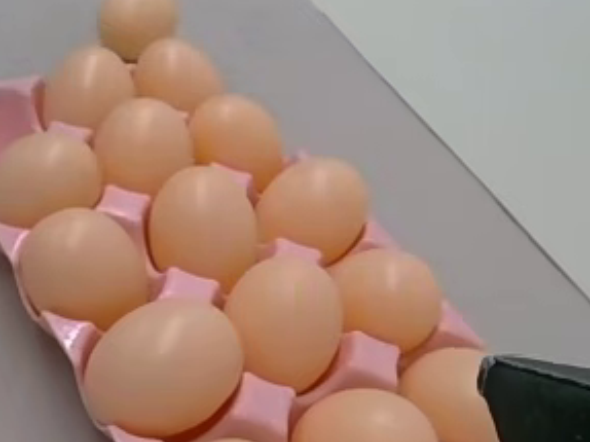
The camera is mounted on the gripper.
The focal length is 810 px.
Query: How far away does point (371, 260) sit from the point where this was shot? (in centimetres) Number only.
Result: 28.6
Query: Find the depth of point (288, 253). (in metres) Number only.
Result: 0.292
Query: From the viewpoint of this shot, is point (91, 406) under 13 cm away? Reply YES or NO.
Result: NO.
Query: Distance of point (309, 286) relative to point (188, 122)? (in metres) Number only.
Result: 0.108
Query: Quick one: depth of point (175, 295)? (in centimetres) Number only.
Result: 26.2
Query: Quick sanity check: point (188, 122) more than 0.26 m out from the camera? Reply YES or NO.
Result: YES.
